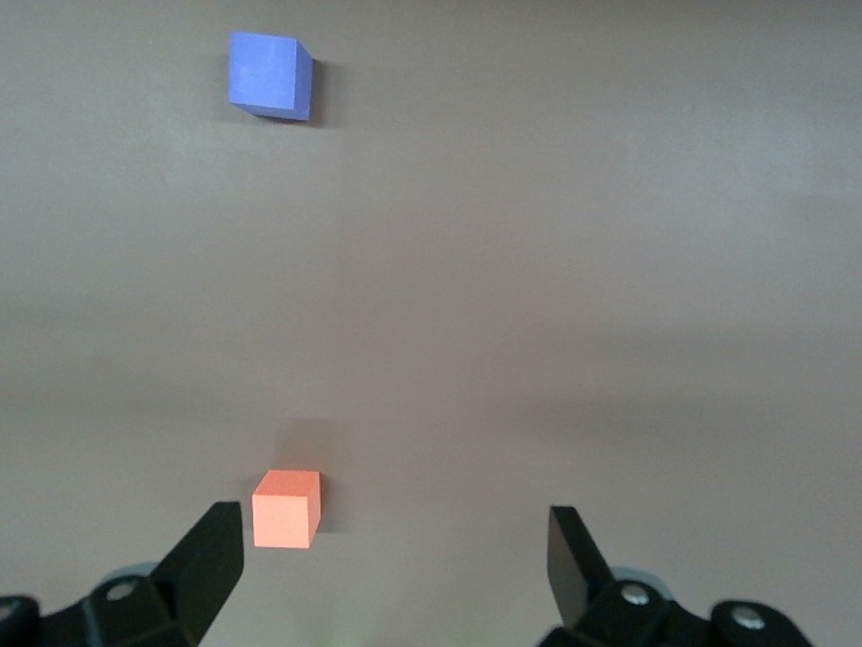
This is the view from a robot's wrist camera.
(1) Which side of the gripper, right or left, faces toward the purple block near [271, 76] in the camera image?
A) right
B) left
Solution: B
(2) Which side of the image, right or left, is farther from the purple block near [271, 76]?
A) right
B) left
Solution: A
